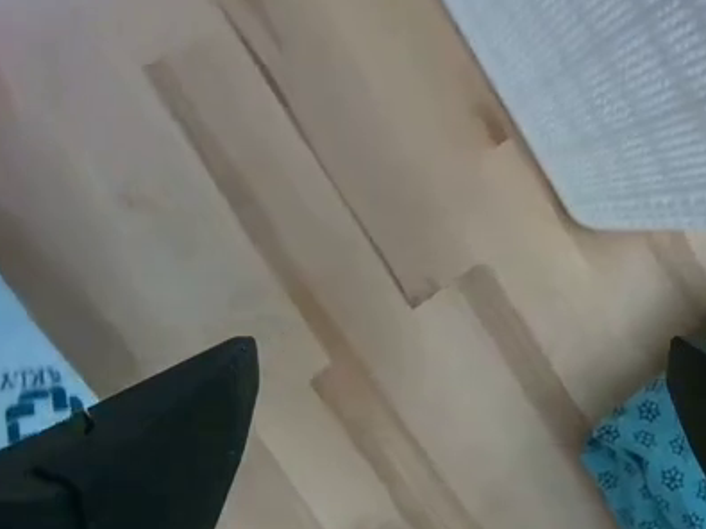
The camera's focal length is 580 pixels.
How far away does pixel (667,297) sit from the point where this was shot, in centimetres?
It's about 29.2 centimetres away.
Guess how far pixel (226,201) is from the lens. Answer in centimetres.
The camera is 27.4 centimetres from pixel (226,201).
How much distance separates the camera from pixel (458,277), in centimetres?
About 28.2 centimetres from the camera.
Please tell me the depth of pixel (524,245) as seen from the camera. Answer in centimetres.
That's 28.7 centimetres.
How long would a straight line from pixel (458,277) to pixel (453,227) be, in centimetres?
That's roughly 2.5 centimetres.
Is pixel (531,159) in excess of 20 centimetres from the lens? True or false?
True
